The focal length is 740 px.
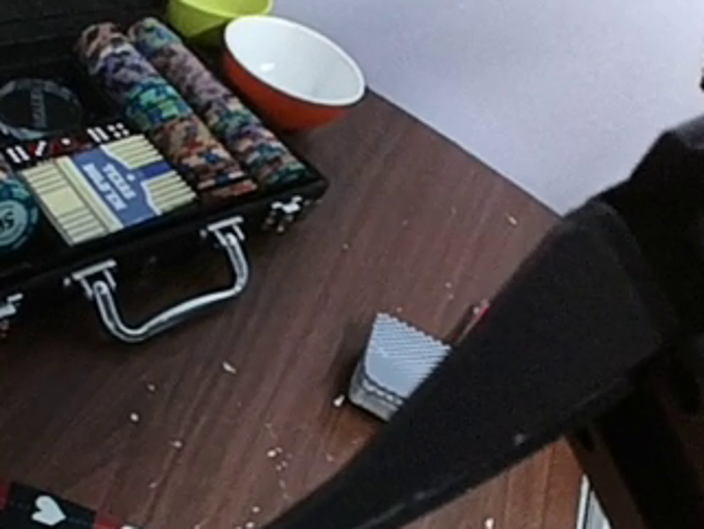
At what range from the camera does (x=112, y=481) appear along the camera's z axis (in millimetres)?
324

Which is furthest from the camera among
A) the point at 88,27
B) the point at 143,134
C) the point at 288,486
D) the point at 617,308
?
the point at 88,27

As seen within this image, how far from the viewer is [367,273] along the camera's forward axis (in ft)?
1.69

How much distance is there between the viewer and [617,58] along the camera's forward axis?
664 millimetres

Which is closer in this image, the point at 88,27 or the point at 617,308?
the point at 617,308

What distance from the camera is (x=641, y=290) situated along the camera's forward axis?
0.08m

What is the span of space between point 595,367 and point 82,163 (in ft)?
1.28

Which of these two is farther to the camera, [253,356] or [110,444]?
[253,356]

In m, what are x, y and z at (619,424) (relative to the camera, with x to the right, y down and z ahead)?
(0.046, 0.026, 0.118)

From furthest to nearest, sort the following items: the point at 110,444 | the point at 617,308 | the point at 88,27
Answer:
the point at 88,27
the point at 110,444
the point at 617,308

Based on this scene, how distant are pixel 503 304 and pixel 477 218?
22.01 inches

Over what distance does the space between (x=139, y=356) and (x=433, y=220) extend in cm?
29.7

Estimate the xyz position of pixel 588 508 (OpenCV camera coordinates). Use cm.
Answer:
(16.3, 16.0, 46.4)

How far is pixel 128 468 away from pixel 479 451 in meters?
0.29

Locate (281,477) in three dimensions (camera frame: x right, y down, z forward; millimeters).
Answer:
(-36, 110, 370)

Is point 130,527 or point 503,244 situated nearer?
point 130,527

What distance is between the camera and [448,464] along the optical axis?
0.276 feet

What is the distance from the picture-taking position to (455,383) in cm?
8.6

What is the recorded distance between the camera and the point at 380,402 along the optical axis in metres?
0.41

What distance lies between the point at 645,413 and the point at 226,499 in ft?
0.90

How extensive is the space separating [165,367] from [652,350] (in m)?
0.34

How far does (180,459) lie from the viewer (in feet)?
1.15

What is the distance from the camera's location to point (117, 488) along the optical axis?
32.3cm
